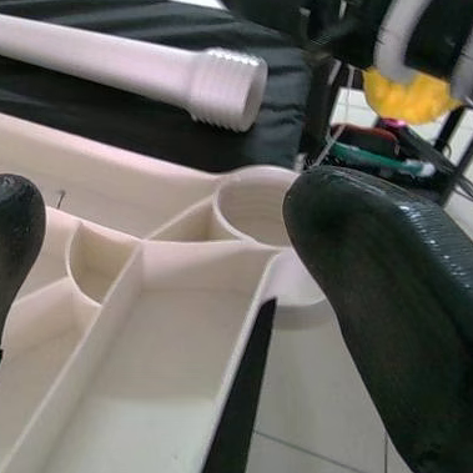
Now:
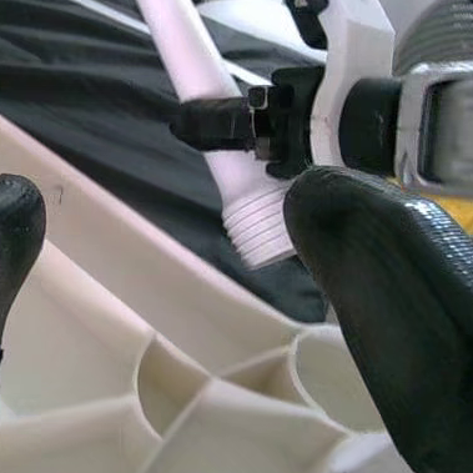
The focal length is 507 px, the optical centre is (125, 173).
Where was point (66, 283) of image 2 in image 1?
out of view
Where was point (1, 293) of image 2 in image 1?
on the gripper
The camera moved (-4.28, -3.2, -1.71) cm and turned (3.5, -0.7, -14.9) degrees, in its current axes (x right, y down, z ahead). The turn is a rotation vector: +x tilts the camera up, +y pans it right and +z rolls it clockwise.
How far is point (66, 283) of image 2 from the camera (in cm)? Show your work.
Match in image 1: out of view, so can't triangulate
Depth ≈ 26.4 cm
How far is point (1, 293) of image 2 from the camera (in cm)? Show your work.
Match in image 1: it moves with the camera, so can't triangulate
Depth ≈ 7.9 cm
